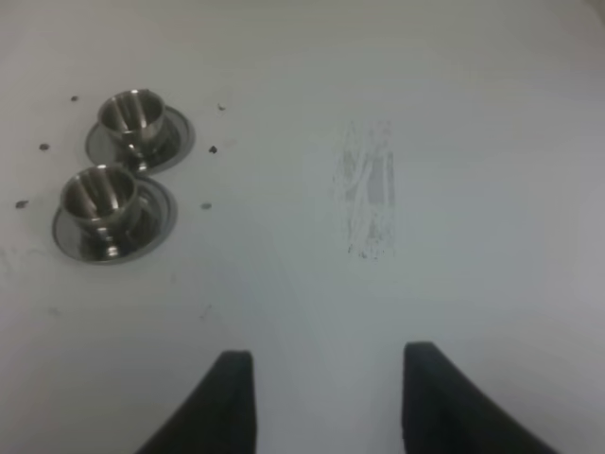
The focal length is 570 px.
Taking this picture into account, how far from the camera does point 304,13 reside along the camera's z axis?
2.213ft

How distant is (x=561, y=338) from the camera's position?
395 mm

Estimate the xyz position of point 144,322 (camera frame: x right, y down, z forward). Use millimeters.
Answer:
(-114, 66, 415)

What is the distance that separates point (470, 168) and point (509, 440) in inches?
17.52

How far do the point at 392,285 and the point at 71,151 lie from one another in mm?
323

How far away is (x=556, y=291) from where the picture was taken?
41.8 centimetres

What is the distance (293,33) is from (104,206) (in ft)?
1.031

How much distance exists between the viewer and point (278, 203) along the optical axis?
0.484 meters

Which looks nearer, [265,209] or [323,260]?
[323,260]

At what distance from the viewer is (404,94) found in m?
0.571

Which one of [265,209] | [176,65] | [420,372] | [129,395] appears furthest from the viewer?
[176,65]

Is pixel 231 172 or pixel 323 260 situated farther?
pixel 231 172

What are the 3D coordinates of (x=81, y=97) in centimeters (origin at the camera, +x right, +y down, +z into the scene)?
(-22.3, -13.6, 58.7)

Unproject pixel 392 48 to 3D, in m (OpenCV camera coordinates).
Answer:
(0.100, -0.198, 0.622)

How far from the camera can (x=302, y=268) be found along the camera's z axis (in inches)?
17.35

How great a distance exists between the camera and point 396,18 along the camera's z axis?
2.163 feet

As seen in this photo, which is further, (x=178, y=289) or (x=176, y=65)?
(x=176, y=65)

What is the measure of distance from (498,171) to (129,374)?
0.342 m

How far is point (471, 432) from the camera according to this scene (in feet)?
0.272

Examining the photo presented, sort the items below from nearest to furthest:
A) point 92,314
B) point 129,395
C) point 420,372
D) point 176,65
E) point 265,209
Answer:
1. point 420,372
2. point 129,395
3. point 92,314
4. point 265,209
5. point 176,65

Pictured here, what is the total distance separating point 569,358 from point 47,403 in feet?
1.140

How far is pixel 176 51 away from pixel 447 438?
0.614 m

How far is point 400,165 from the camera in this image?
0.508 meters
